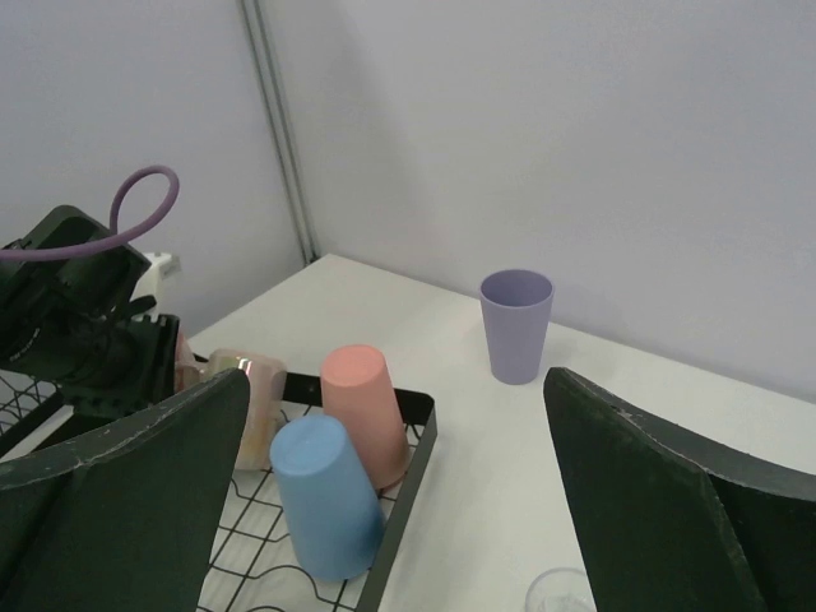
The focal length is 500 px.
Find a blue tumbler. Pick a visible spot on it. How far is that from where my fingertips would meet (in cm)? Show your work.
Where the fingertips would meet: at (395, 378), depth ≈ 14.9 cm
Blue tumbler: at (329, 502), depth ≈ 38.4 cm
Ahead = object depth − fingertip depth = 38.4 − 14.9 = 23.5 cm
Right of the fingertips ≈ -5.7 cm
Down from the fingertips ≈ 12.8 cm
Straight-line distance = √(ahead² + right² + down²) = √(23.5² + (-5.7)² + 12.8²) = 27.4 cm
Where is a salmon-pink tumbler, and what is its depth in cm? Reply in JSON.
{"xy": [355, 381], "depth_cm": 44.6}
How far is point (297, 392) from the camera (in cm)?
61.4
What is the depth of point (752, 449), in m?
0.527
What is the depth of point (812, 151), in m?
0.466
